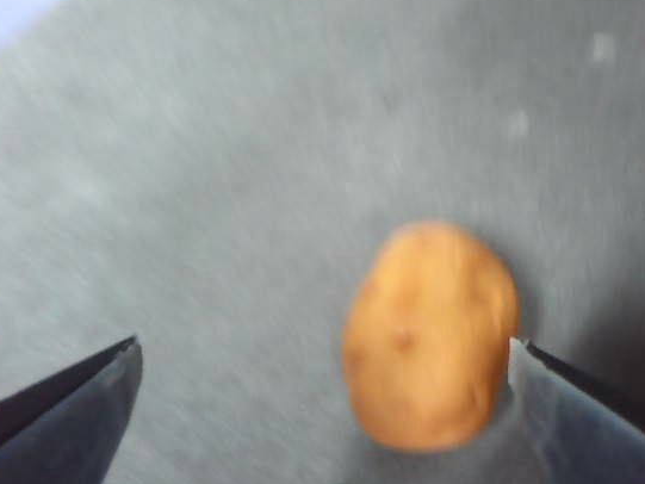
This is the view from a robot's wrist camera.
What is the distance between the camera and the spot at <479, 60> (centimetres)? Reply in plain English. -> Along the camera's viewing axis, the spot at <479, 60> is 31.6 centimetres out.
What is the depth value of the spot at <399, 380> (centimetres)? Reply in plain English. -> The spot at <399, 380> appears at a camera distance of 17.8 centimetres.
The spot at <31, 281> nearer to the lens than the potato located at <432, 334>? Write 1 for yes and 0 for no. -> 0
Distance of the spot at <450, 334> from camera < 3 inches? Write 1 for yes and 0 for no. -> 0
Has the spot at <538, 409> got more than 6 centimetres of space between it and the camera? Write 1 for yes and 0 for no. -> 1
